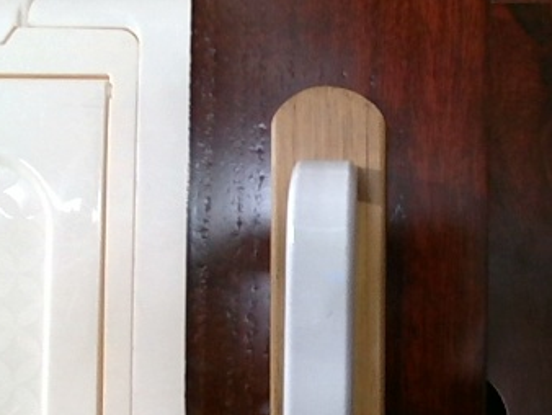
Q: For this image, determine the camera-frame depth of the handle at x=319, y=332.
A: 131 millimetres.
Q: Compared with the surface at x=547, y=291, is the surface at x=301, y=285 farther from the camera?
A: No.
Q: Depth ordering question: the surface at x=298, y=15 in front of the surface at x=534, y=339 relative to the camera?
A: Yes.
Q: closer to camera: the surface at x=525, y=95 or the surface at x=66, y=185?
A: The surface at x=525, y=95.
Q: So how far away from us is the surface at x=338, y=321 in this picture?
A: 131 millimetres.
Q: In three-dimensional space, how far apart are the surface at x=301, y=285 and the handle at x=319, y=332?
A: 11 millimetres.
